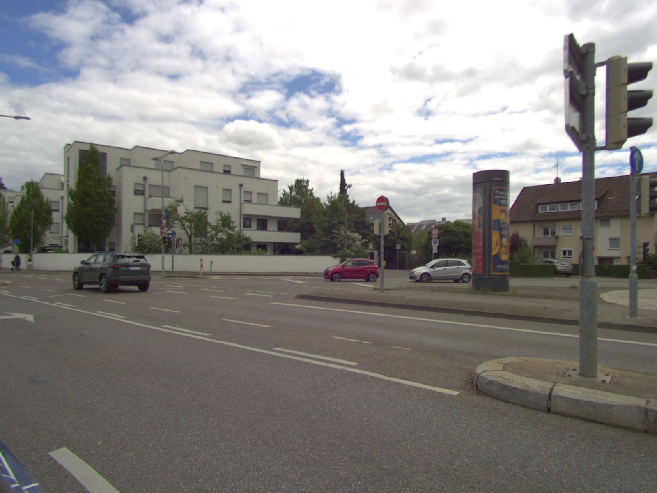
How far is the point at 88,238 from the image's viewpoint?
38092 millimetres

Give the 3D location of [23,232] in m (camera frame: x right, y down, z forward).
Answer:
(-35.51, -1.57, 47.05)

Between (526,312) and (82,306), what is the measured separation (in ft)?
39.9

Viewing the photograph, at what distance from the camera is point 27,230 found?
1861 inches

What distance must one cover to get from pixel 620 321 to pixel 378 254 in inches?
2082

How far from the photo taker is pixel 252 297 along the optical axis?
1573 cm

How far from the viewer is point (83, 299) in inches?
552

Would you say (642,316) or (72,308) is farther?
(72,308)

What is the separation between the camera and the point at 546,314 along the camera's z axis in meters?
10.1

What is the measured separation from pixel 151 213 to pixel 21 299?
2931 cm

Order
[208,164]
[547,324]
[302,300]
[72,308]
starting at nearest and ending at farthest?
[547,324] → [72,308] → [302,300] → [208,164]

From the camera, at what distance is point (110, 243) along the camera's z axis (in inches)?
1634

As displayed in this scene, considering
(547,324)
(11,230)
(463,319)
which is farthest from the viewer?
(11,230)

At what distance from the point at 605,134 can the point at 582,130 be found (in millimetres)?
498

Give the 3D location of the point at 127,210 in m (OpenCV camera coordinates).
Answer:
(-19.67, -3.40, 39.87)

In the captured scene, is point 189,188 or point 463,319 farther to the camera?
point 189,188

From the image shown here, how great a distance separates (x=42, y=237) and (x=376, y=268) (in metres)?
49.2

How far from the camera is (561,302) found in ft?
44.3

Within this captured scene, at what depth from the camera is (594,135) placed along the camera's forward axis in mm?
4146

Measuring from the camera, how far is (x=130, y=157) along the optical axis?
42.8 m

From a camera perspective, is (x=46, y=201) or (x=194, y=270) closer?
(x=194, y=270)

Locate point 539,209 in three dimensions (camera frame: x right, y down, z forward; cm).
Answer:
(2580, -437, 5049)

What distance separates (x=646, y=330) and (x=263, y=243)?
133 feet
